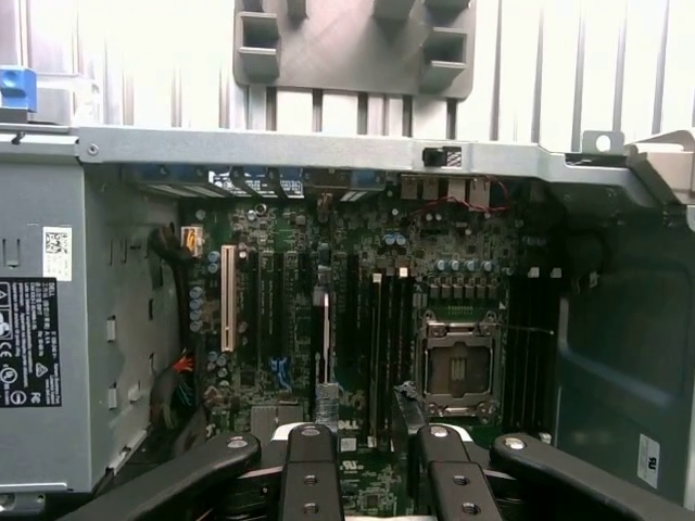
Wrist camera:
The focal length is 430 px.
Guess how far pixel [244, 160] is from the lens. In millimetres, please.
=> 204 mm, roughly.
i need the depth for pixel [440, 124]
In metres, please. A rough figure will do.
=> 0.38 m from the camera.
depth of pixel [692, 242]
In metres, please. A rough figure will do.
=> I'd estimate 0.24 m.
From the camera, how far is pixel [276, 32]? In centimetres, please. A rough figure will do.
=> The camera is 33 cm from pixel [276, 32].
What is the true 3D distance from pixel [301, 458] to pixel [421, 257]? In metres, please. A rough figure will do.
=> Best guess: 0.29 m.
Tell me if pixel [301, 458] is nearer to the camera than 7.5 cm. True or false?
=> false
